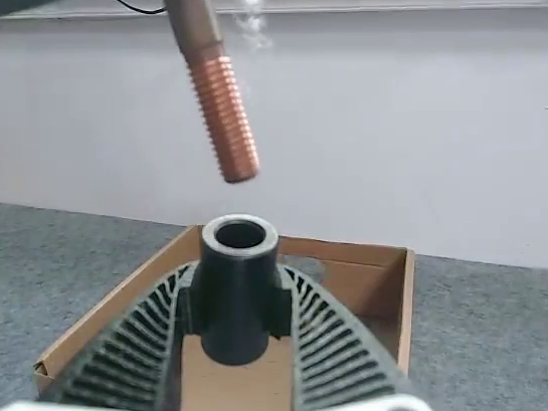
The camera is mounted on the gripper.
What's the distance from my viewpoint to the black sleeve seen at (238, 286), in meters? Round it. 0.11 meters
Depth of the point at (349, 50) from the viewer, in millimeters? 422 millimeters
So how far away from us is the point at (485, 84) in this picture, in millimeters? 400 millimeters
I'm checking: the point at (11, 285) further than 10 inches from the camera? Yes
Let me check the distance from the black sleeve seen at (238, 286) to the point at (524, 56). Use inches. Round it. 15 inches
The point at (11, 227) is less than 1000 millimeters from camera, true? Yes
